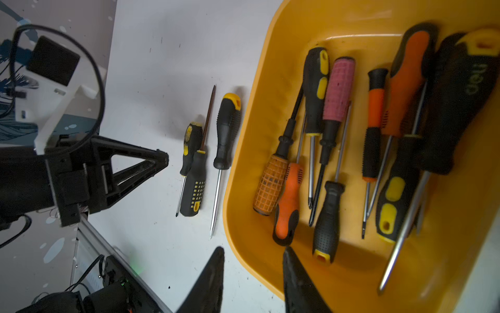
What's the forward offset of the black-and-yellow screwdriver at pixel [193, 188] from the fingertips along the tool axis? No need to be exact.
14 cm

How far to go forward till I'm level with the orange handle at pixel [287, 210]? No need to be exact.
8 cm

what sideways move puts the gripper in line with the black-and-yellow screwdriver at pixel [193, 188]? No need to be exact.
8 cm left

Is the orange handle at pixel [287, 210] left or right of the robot hand?
Right

